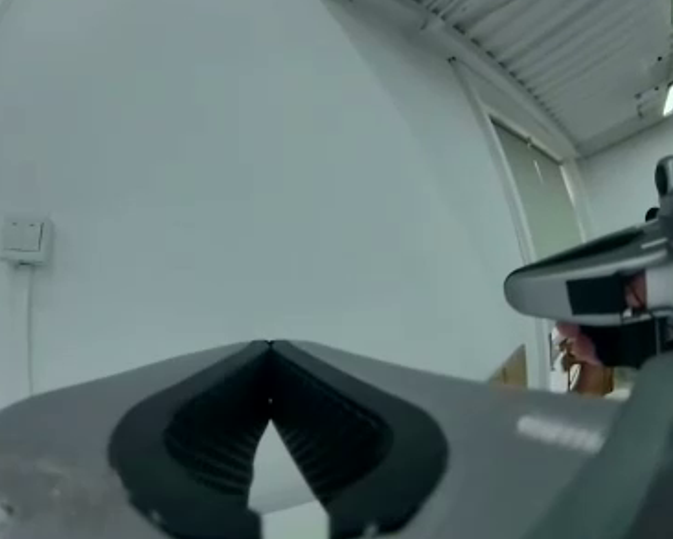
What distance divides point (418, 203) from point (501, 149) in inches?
38.92

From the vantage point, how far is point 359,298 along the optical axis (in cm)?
70.9

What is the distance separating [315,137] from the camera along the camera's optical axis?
694 millimetres

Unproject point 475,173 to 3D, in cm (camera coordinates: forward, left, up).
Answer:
(124.1, -66.5, 41.2)

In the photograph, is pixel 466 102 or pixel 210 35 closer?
pixel 210 35

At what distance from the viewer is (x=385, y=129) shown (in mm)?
881

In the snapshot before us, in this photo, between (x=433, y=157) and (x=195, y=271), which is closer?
(x=195, y=271)

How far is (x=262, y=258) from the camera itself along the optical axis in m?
0.569

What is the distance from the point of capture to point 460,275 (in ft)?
3.287

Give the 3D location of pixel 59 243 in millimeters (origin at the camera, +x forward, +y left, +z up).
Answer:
(335, 473, 17)

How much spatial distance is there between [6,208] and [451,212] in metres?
1.269

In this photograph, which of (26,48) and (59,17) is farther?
(59,17)

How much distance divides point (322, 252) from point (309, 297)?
0.355 feet

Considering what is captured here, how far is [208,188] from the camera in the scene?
510mm

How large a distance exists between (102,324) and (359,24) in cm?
141.8

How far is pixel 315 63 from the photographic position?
0.743 metres

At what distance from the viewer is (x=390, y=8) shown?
104.0cm

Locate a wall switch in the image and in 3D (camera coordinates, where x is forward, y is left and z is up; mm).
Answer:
(26, 241), at (280, 496, 12)
